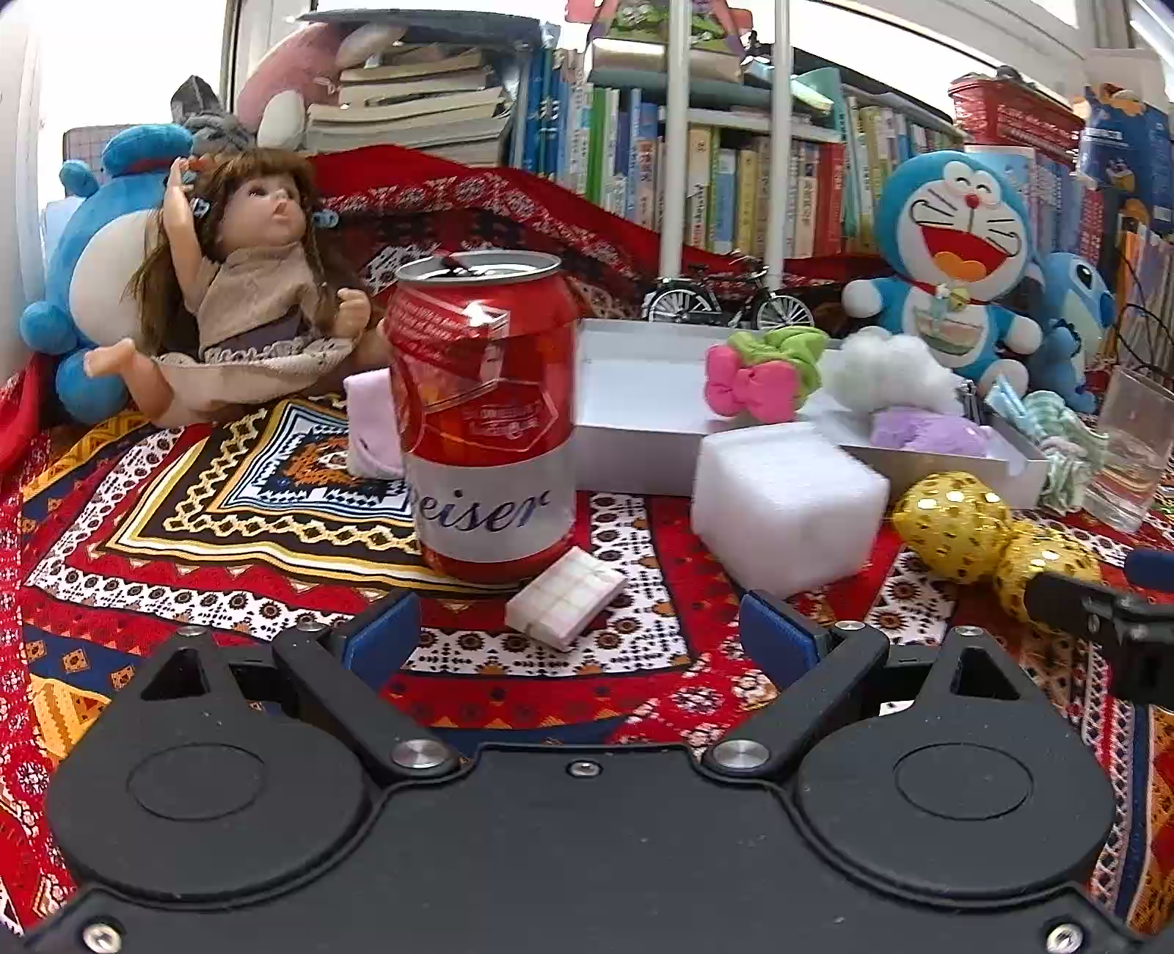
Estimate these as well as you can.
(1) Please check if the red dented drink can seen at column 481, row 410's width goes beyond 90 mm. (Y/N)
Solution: N
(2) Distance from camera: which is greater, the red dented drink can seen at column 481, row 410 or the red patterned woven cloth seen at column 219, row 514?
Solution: the red patterned woven cloth
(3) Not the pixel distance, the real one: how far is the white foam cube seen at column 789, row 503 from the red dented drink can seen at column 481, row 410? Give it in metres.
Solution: roughly 0.109 m
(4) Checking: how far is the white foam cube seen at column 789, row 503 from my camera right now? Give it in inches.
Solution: roughly 7.2 in
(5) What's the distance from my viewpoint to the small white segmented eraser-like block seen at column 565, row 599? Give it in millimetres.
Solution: roughly 188 mm
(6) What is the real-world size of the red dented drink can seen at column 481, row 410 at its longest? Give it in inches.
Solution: roughly 4.8 in
